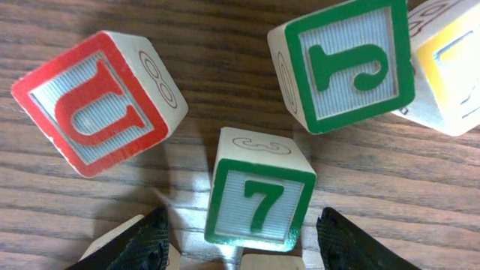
To move the yellow-faced cube at (444,19) onto the spot of the pale numbered cube at (264,172) by the shortest path, which way does it go in the image, right or left? Format: JSON
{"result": "left"}
If the picture loses rows of pixels from its bottom, does the red-lettered cube at (100,98) outlast the pale numbered cube at (264,172)? Format: JSON
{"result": "yes"}
Taking horizontal pixel position as a number rising toward the right, does the red-lettered cube at (100,98) score lower than the yellow-faced cube at (444,19)? Format: JSON
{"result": "yes"}
To drag a selection box from the center of the pale numbered cube at (264,172) to the center of the red-lettered cube at (100,98) in top-origin pixel coordinates, would the y displacement be negative or positive? Format: JSON
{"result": "negative"}
From the camera's view, which side of the pale numbered cube at (264,172) should I push, left or right, to slide it away from the red-lettered cube at (100,98)? Format: JSON
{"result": "left"}
